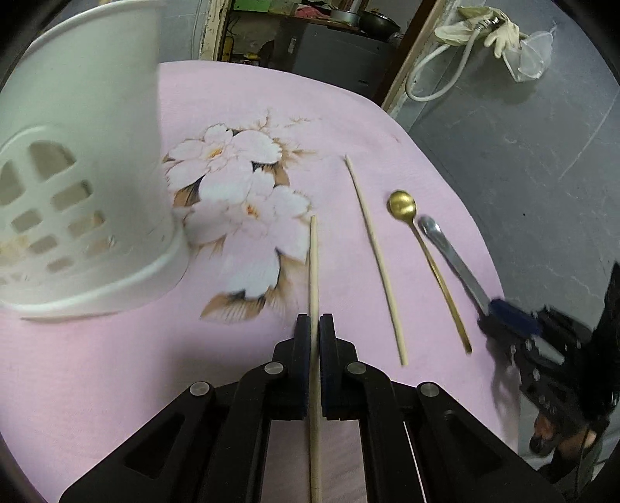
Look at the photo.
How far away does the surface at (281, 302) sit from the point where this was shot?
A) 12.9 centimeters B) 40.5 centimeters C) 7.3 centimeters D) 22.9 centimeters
A
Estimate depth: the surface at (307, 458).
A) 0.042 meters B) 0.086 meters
B
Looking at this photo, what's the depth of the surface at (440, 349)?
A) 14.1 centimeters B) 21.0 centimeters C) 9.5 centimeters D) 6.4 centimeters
A
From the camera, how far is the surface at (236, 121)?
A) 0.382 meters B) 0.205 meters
B
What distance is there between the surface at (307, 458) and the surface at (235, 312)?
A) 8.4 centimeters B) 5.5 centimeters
A
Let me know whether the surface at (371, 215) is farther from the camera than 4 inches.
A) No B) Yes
B
